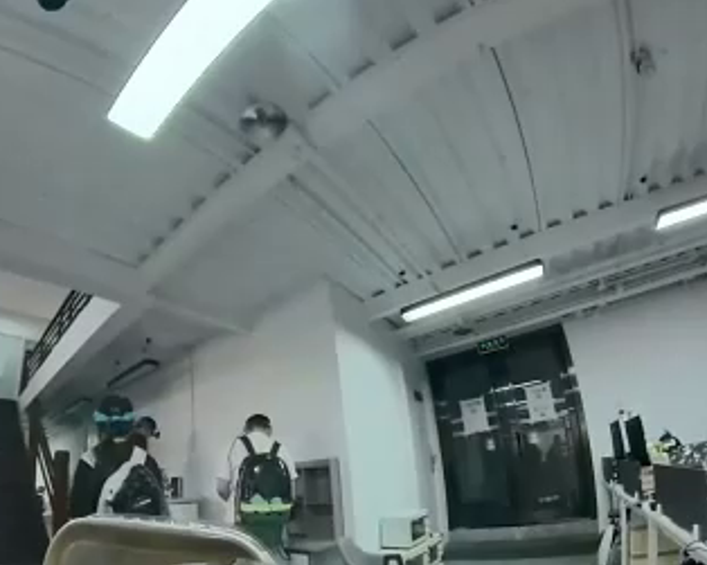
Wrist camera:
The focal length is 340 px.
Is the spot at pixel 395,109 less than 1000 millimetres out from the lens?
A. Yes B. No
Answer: B
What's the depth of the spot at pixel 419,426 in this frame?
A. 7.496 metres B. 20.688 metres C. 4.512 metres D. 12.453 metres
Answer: C
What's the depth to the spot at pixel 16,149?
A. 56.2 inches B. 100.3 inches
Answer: A
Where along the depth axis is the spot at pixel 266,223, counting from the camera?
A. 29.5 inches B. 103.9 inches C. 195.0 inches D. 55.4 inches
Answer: B
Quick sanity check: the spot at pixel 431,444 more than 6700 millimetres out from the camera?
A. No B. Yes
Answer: A
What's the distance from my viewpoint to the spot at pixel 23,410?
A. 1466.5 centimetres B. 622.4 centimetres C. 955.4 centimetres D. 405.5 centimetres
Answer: D
